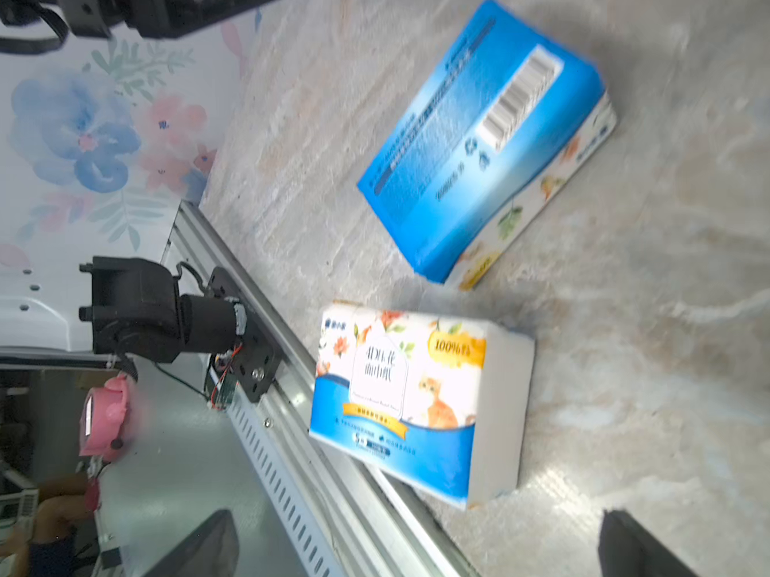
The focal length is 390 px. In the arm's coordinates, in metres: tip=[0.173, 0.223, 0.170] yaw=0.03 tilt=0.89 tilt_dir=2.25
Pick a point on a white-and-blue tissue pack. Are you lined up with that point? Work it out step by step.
White-and-blue tissue pack: pixel (510, 115)
Spot straight below the gripper: (598, 458)
Error right in the image ≈ -0.015 m
Error up in the image ≈ 0.175 m
Image right, in the arm's axes = (cos(yaw), sin(yaw)) = (cos(0.03), sin(0.03)) = (1.000, 0.030)
Image up, in the arm's axes = (-sin(yaw), cos(yaw)) = (-0.030, 1.000)
Move = error right × image right + error up × image up = -0.015 × (1.000, 0.030) + 0.175 × (-0.030, 1.000) = (-0.020, 0.175) m
Goal = tip + move = (0.173, 0.223) + (-0.020, 0.175) = (0.153, 0.398) m
Distance to move = √((-0.020)² + 0.175²) = 0.176 m
Lined up (within 0.02 m)? 0.176 ≥ 0.02, so no
